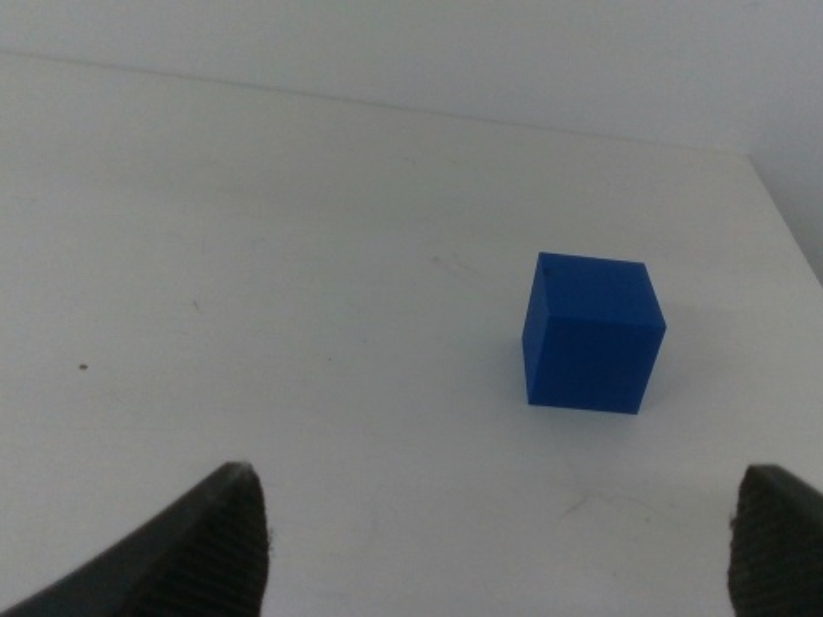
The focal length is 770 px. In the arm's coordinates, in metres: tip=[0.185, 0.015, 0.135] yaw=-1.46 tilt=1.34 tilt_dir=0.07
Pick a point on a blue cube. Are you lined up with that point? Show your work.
Blue cube: pixel (594, 331)
Going straight down, the gripper lands: below the image
Gap right in the image: about 0.062 m
Gap up in the image: about 0.188 m
Image right, in the arm's axes = (cos(yaw), sin(yaw)) = (cos(-1.46), sin(-1.46)) = (0.111, -0.994)
Image up, in the arm's axes = (-sin(yaw), cos(yaw)) = (0.994, 0.111)
Move = gap right * image right + gap up * image up = 0.062 * (0.111, -0.994) + 0.188 * (0.994, 0.111) = (0.194, -0.041) m
Goal = tip + move = (0.185, 0.015) + (0.194, -0.041) = (0.379, -0.026) m
Distance to move = sqrt(0.194^2 + (-0.041)^2) = 0.198 m
Lined up (within 0.02 m)? 0.198 >= 0.02, so no
